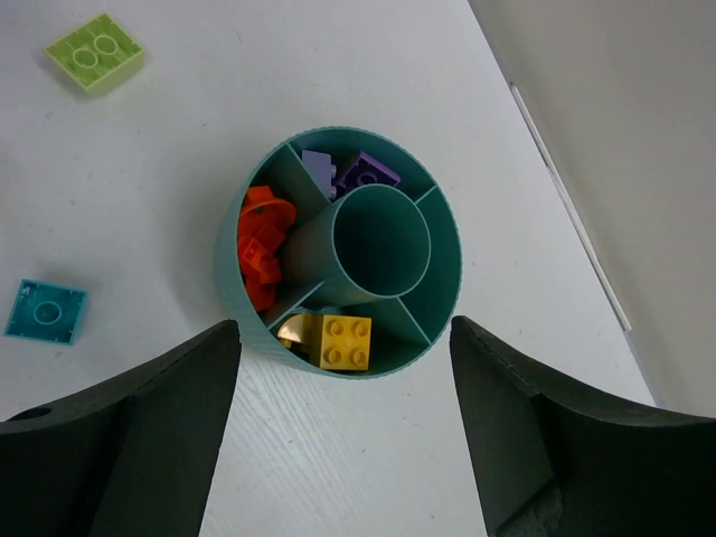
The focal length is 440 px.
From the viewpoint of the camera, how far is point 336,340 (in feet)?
0.848

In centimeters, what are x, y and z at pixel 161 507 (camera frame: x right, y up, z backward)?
(-4.1, -4.9, -9.0)

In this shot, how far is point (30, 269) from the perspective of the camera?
25.9cm

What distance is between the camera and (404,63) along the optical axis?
1.377ft

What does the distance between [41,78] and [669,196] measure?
557 millimetres

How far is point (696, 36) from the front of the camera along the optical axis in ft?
1.245

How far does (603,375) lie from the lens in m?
0.489

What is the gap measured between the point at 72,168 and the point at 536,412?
306mm

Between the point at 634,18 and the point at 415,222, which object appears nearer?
the point at 415,222

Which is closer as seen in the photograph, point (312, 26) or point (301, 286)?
point (301, 286)

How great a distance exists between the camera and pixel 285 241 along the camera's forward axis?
290mm

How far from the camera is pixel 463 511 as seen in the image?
0.376 m

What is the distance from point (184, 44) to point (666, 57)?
420mm

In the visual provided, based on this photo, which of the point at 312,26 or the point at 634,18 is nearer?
the point at 312,26

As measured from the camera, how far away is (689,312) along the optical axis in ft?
1.630

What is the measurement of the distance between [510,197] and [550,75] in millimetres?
159

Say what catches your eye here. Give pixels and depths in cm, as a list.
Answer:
- yellow brick (345,341): 26.1 cm
- round teal dish (444,270): 30.2 cm

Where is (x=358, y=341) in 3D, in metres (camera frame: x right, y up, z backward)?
(-0.001, -0.042, -0.265)
